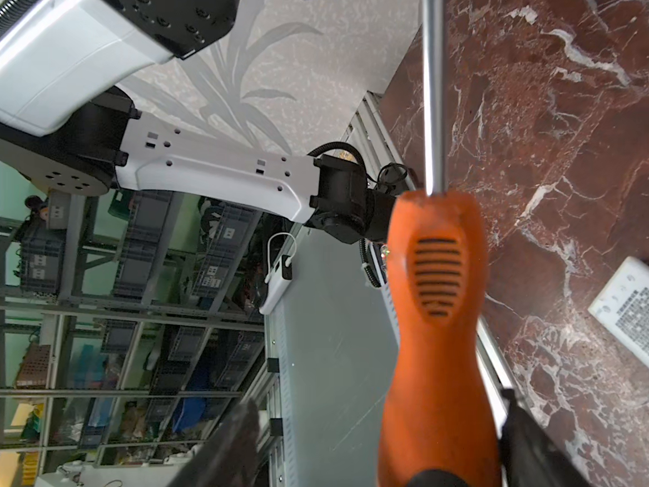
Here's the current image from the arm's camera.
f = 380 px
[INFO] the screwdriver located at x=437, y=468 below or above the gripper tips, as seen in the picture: below
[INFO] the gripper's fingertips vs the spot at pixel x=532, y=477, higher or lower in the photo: higher
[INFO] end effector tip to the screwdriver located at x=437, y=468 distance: 0.021 meters
